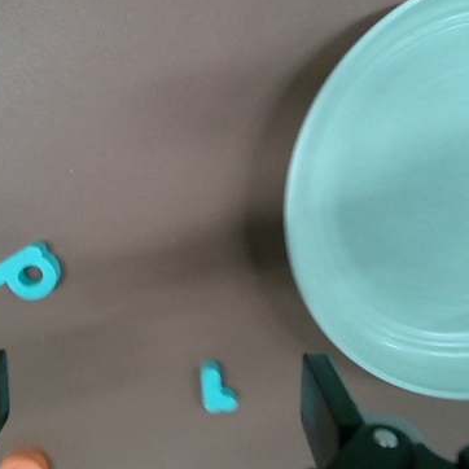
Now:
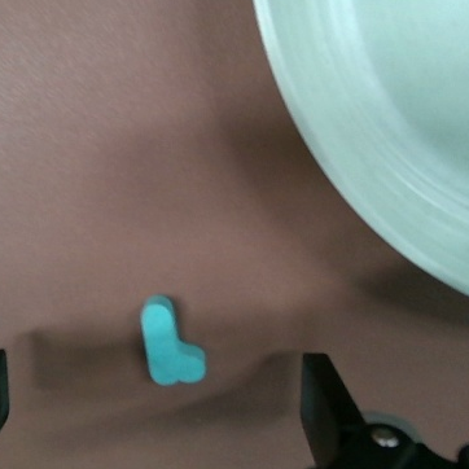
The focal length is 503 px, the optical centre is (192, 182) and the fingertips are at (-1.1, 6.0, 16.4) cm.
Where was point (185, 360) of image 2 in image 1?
[225, 398]
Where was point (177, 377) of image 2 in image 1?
[220, 408]
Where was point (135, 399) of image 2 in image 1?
[192, 419]
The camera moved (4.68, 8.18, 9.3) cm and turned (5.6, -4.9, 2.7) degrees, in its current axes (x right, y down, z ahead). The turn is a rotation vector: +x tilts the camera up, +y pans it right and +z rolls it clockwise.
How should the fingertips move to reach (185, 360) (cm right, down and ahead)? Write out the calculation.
In image 1: (225, 398)
Lens distortion: small
Without the rotation = (225, 398) rotated by (-5.6, 4.9, -2.7) degrees = (283, 459)
Parallax in y = 459 - 360 = 99 px
Pixels from centre = 459 - 182 = 277 px
Depth = (focal length · move down - pixels from centre · move ahead) / parallax = (503 · 8.18 - 277 · 9.3) / 99 = (4114.54 - 2576.1) / 99 = 1538.44 / 99 = 15.5 cm
Right of the camera = (x - centre x) · depth / focal length = (185 - 192) · 15.5 / 503 = -0.2 cm
Down from the camera = (y - centre y) · depth / focal length = (360 - 182) · 15.5 / 503 = 5.5 cm
From the fingertips = (right, down, depth) - fingertips = (-0.2, 5.5, 15.5) - (-1.1, 6.0, 16.4) = (0.9, -0.5, -0.9) cm
Would the fingertips close on that exact spot? yes
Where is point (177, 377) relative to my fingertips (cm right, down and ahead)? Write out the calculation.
In image 1: (220, 408)
Lens distortion: small
Without the rotation = (220, 408) rotated by (-5.6, 4.9, -2.7) degrees = (279, 470)
Parallax in x = 279 - 177 = 102 px
Pixels from centre = 279 - 192 = 87 px
Depth = (focal length · move right - pixels from centre · move ahead) / parallax = (503 · 4.68 - 87 · 9.3) / 102 = (2354.04 - 809.1) / 102 = 1544.94 / 102 = 15.1 cm
Right of the camera = (x - centre x) · depth / focal length = (177 - 192) · 15.1 / 503 = -0.5 cm
Down from the camera = (y - centre y) · depth / focal length = (377 - 182) · 15.1 / 503 = 5.9 cm
From the fingertips = (right, down, depth) - fingertips = (-0.5, 5.9, 15.1) - (-1.1, 6.0, 16.4) = (0.6, -0.1, -1.3) cm
Would the fingertips close on that exact spot? yes
